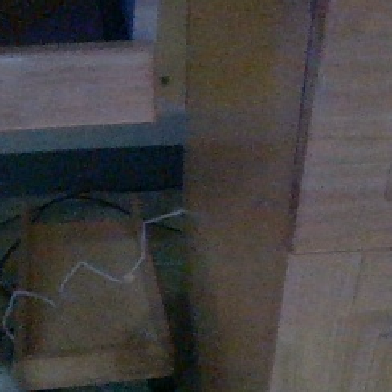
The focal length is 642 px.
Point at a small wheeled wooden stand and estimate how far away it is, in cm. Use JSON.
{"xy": [92, 304], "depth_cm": 110.5}
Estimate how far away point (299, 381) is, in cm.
56.2
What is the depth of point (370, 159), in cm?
44.4
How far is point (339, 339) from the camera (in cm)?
53.9
